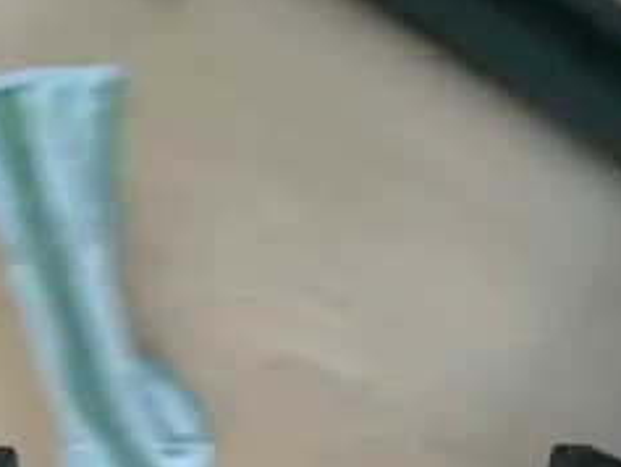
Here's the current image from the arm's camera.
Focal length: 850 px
(1) Is the surface at (279, 463) further back in the scene than the surface at (541, 35)? Answer yes or no.
Solution: Yes
(2) I want to know how far the surface at (87, 195) is from the surface at (541, 35). [cm]
Solution: 7.9 cm
(3) Report the depth value at the surface at (106, 237). [cm]
Solution: 14.8 cm
(4) How far away does the surface at (609, 111) sit from the point where this was shot? [cm]
Solution: 15.3 cm
(5) How far back from the lens is the surface at (87, 195)? [cm]
Solution: 14.5 cm
